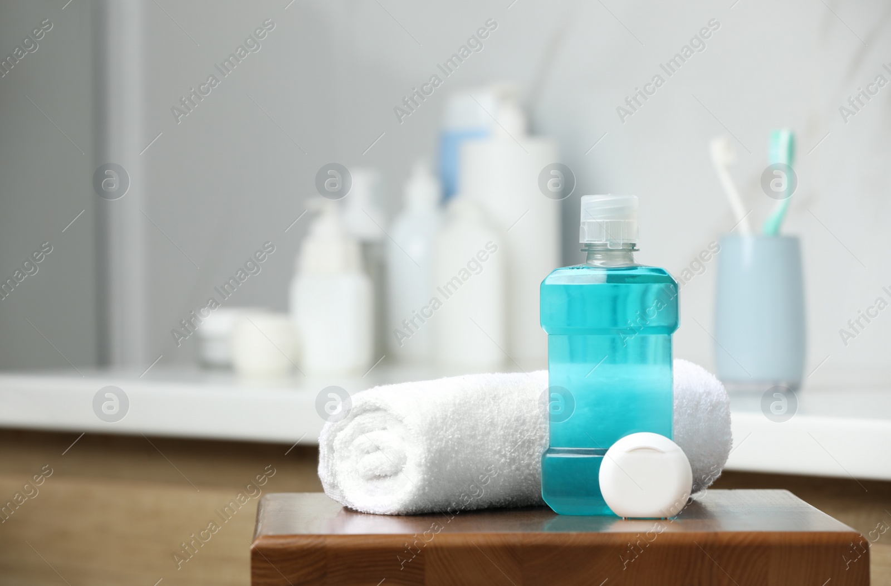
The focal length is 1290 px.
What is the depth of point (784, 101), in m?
1.116
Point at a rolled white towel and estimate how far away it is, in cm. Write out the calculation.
Location: (483, 442)
Edge pixels: (319, 459), (729, 417)
Size in the image = sqrt((729 - 319)^2 + (459 - 417)^2) = 412 px
Actual size: about 20.7 cm
Distance from the camera = focal length * actual size / size in the image = 1290 * 20.7 / 412 = 64.8 cm
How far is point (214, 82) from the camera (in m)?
1.321
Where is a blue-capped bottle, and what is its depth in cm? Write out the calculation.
Location: (605, 352)
Edge pixels: (583, 513), (623, 195)
Size in the image = sqrt((623 - 583)^2 + (513 - 195)^2) = 321 px
Actual size: about 15.9 cm
Distance from the camera = focal length * actual size / size in the image = 1290 * 15.9 / 321 = 63.9 cm
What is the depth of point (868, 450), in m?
0.825
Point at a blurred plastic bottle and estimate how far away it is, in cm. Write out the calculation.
Location: (516, 219)
Edge pixels: (503, 91), (534, 366)
Size in the image = sqrt((534 - 503)^2 + (366 - 91)^2) = 277 px
Actual size: about 24.8 cm
Distance from the camera = focal length * actual size / size in the image = 1290 * 24.8 / 277 = 115.5 cm
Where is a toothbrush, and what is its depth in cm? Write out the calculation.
Location: (786, 157)
Edge pixels: (774, 235), (784, 128)
Size in the image = sqrt((784 - 774)^2 + (235 - 128)^2) = 107 px
Actual size: about 8.1 cm
Distance from the camera = focal length * actual size / size in the image = 1290 * 8.1 / 107 = 97.7 cm
